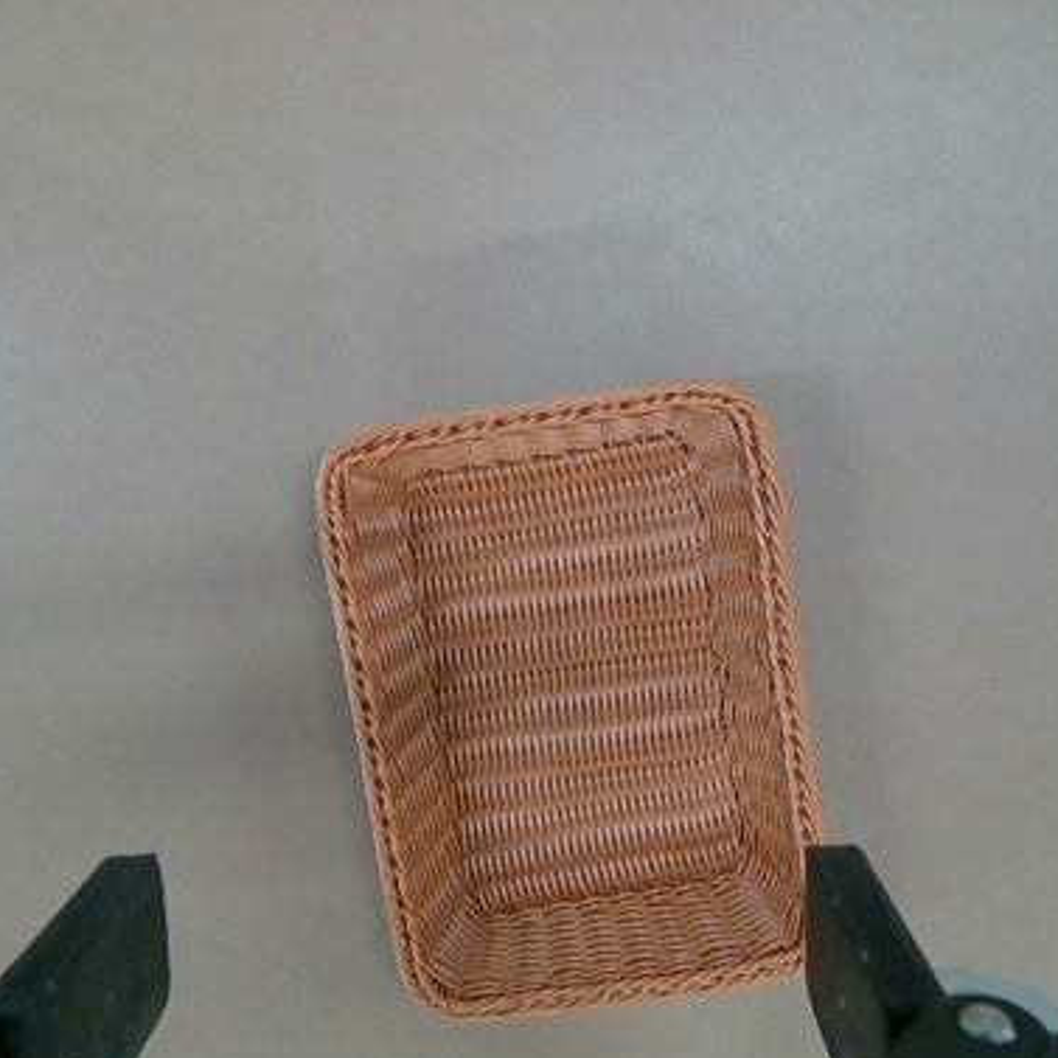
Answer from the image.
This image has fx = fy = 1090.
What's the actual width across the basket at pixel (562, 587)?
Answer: 24 cm
